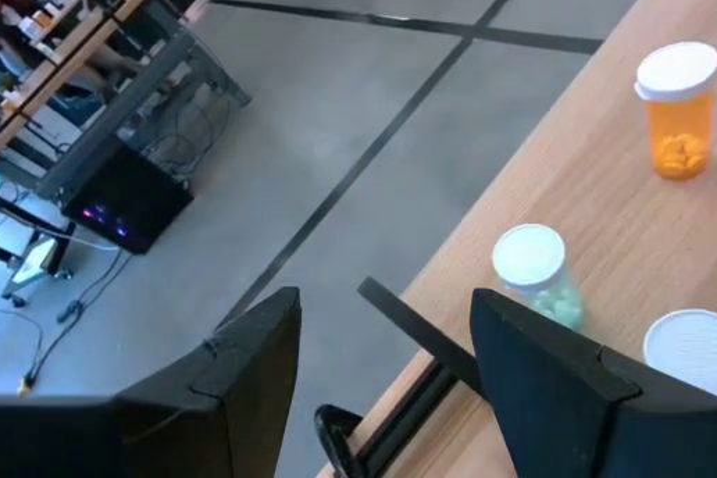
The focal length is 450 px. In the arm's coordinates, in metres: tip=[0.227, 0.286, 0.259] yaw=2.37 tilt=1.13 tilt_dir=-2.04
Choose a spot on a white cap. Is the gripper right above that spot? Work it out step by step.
White cap: pixel (701, 346)
Going straight down, the gripper lands at: (534, 433)
Error right in the image ≈ 0.063 m
Error up in the image ≈ 0.000 m
Image right, in the arm's axes = (cos(yaw), sin(yaw)) = (cos(2.37), sin(2.37)) = (-0.717, 0.697)
Image up, in the arm's axes = (-sin(yaw), cos(yaw)) = (-0.697, -0.717)
Move = error right · image right + error up · image up = 0.063 · (-0.717, 0.697) + 0.000 · (-0.697, -0.717) = (-0.045, 0.044) m
Goal = tip + move = (0.227, 0.286) + (-0.045, 0.044) = (0.182, 0.330) m
Distance to move = √((-0.045)² + 0.044²) = 0.063 m
Lined up (within 0.02 m)? 0.063 ≥ 0.02, so no
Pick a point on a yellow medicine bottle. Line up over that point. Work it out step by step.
Yellow medicine bottle: pixel (678, 68)
Going straight down, the gripper lands at: (534, 433)
Error right in the image ≈ 0.100 m
Error up in the image ≈ 0.103 m
Image right, in the arm's axes = (cos(yaw), sin(yaw)) = (cos(2.37), sin(2.37)) = (-0.717, 0.697)
Image up, in the arm's axes = (-sin(yaw), cos(yaw)) = (-0.697, -0.717)
Move = error right · image right + error up · image up = 0.100 · (-0.717, 0.697) + 0.103 · (-0.697, -0.717) = (-0.143, -0.004) m
Goal = tip + move = (0.227, 0.286) + (-0.143, -0.004) = (0.084, 0.282) m
Distance to move = √((-0.143)² + (-0.004)²) = 0.143 m
Lined up before the move (within 0.02 m)? 0.143 ≥ 0.02, so no
